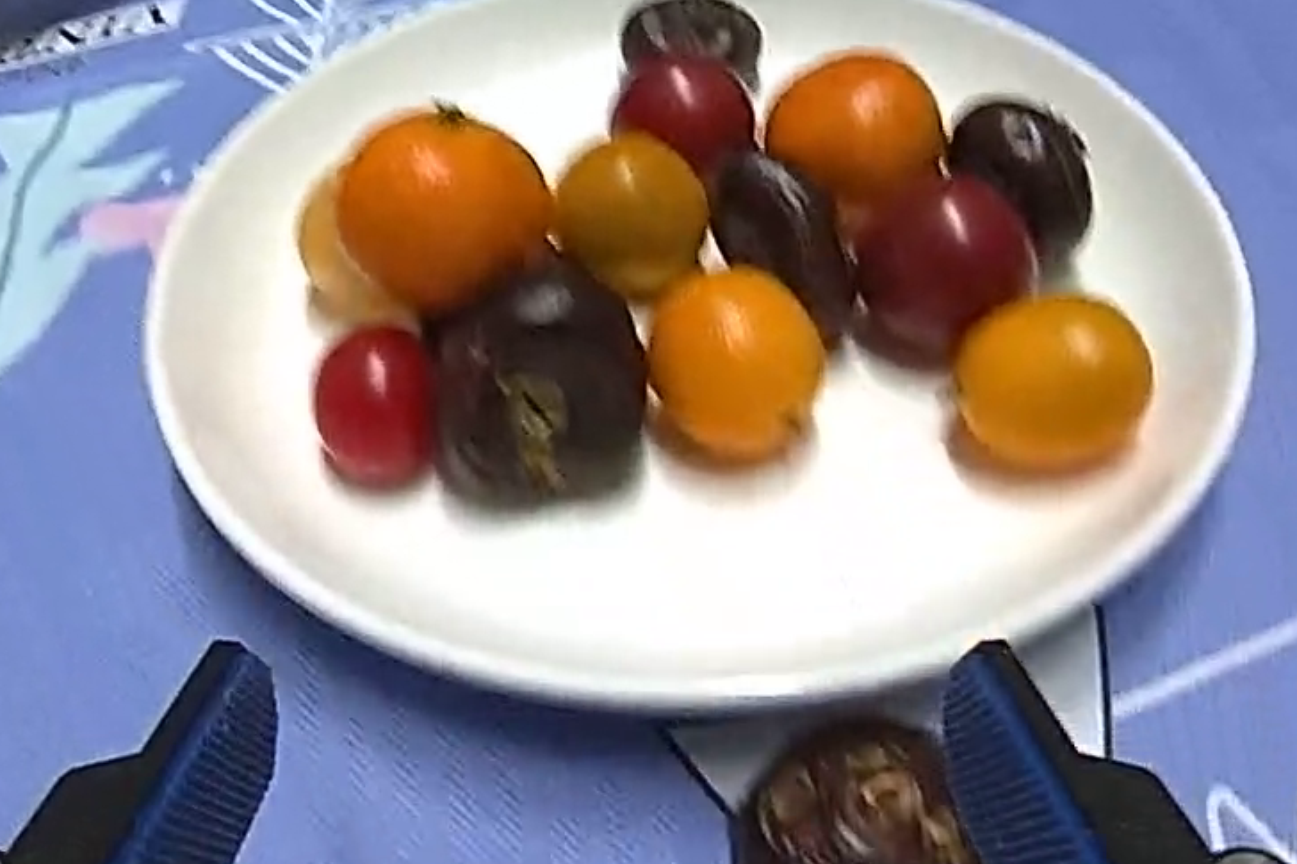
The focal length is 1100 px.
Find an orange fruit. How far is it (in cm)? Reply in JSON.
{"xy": [734, 346], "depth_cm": 20.9}
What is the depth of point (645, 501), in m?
0.222
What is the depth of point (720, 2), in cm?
31.8
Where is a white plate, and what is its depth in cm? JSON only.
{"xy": [854, 563], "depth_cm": 20.7}
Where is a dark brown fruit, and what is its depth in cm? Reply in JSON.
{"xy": [775, 227], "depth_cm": 22.8}
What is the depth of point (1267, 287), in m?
0.258
